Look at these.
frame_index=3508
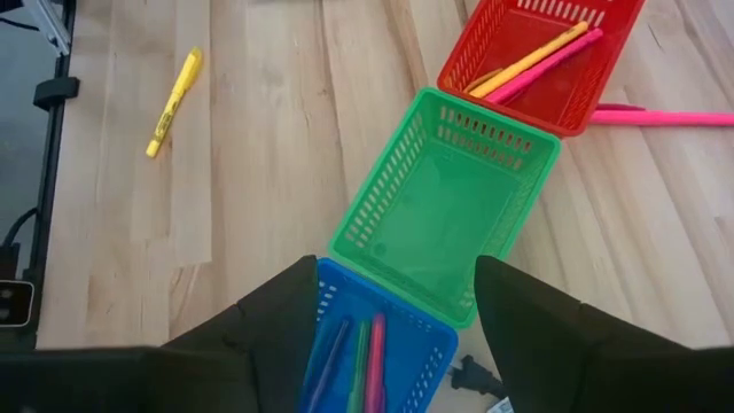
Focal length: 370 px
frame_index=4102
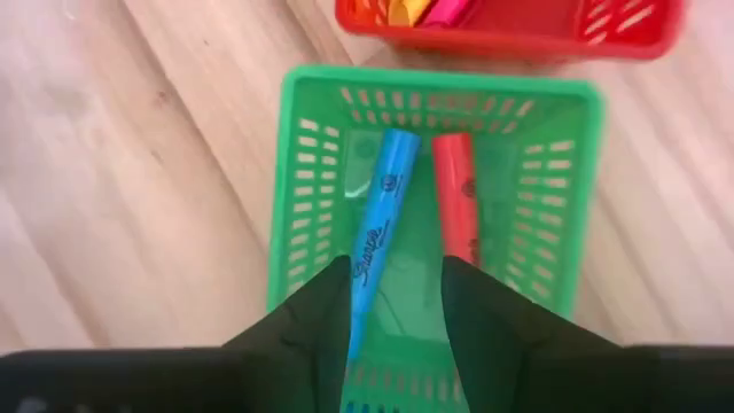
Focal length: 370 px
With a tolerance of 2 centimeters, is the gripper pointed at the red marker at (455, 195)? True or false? False
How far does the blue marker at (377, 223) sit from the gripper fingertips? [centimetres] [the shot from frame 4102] About 7.0 centimeters
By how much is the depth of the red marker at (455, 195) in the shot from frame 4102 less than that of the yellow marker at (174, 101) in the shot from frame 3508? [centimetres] 24.0 centimeters
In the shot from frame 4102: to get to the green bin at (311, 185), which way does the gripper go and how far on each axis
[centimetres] Left: 3.4 centimeters, then up: 0.8 centimeters, then forward: 6.2 centimeters
